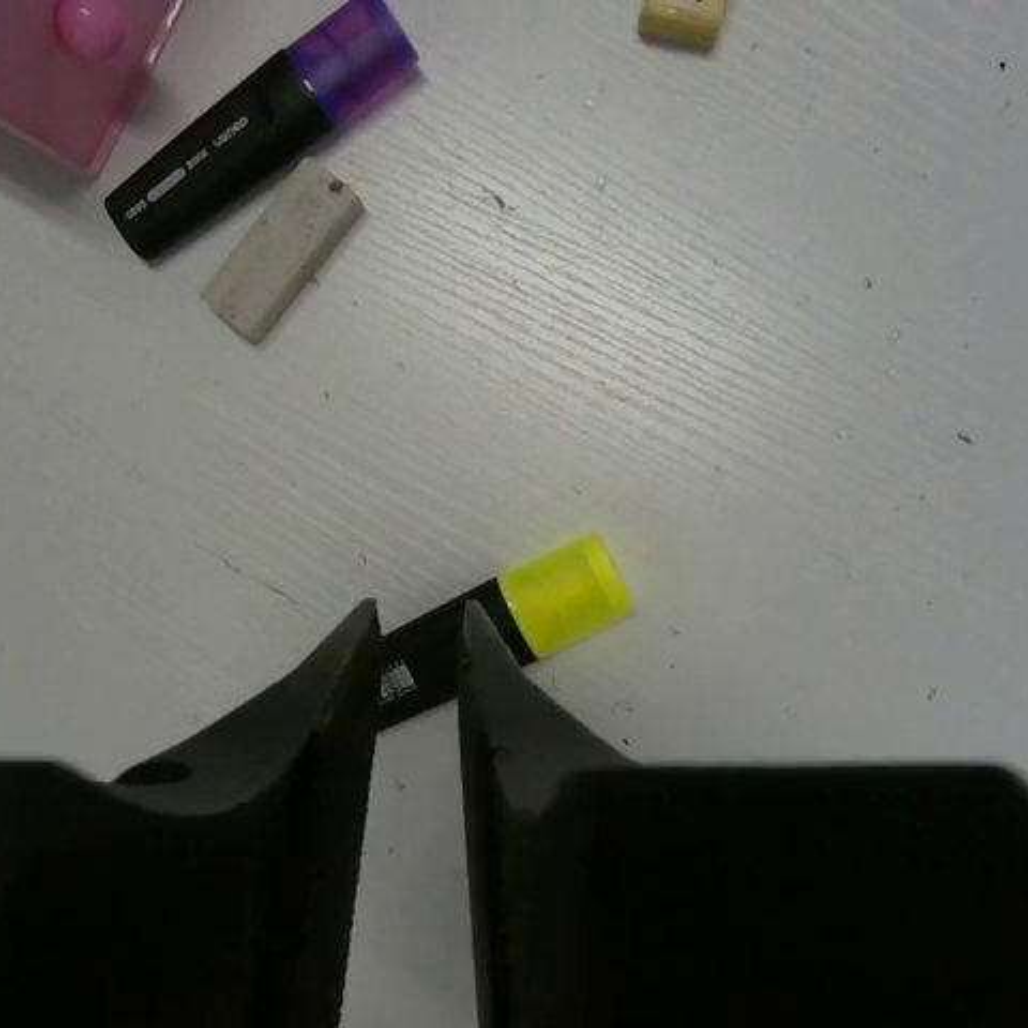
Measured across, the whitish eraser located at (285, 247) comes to 22 mm.
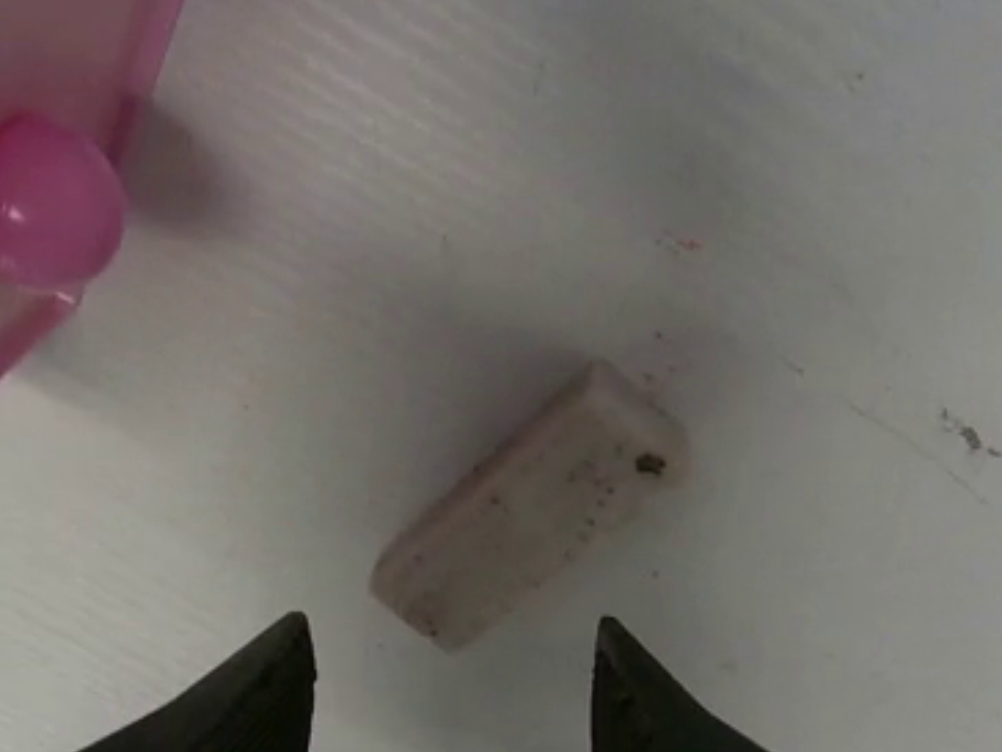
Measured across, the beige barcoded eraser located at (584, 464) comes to 20 mm.
